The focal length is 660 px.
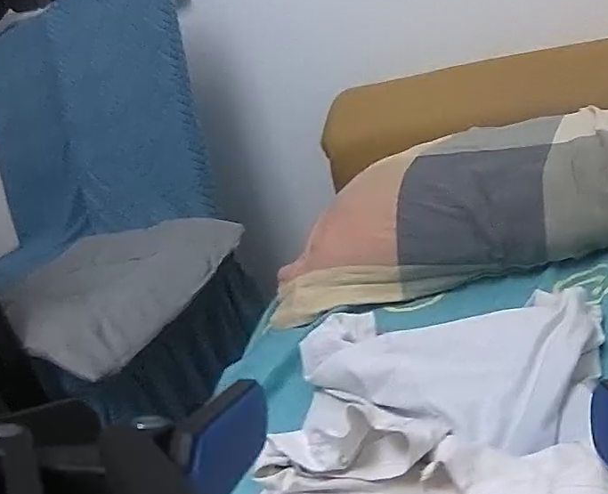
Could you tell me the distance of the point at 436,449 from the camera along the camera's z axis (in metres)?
0.393

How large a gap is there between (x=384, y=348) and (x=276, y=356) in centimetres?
17.5

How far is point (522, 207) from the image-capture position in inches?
25.95

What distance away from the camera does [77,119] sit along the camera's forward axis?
1248 millimetres

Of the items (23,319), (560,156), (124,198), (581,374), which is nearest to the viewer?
(581,374)

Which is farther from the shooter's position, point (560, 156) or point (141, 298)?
point (141, 298)

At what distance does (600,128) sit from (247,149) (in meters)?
0.769

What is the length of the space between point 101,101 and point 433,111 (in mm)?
618

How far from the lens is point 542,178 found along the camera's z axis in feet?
2.173

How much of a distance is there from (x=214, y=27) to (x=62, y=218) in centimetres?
56.0

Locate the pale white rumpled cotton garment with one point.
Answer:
(454,430)

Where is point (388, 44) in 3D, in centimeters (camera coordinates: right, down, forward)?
(13.8, -34.9, 109.8)

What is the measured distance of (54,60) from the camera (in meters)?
1.248

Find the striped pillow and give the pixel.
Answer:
(579, 190)

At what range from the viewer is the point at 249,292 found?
1.169 metres

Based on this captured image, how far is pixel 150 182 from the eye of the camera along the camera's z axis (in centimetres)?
116.4

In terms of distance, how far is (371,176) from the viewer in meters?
0.806

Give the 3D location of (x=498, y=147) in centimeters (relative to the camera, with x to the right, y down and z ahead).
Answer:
(22.3, -11.6, 73.6)

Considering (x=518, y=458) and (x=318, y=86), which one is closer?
(x=518, y=458)
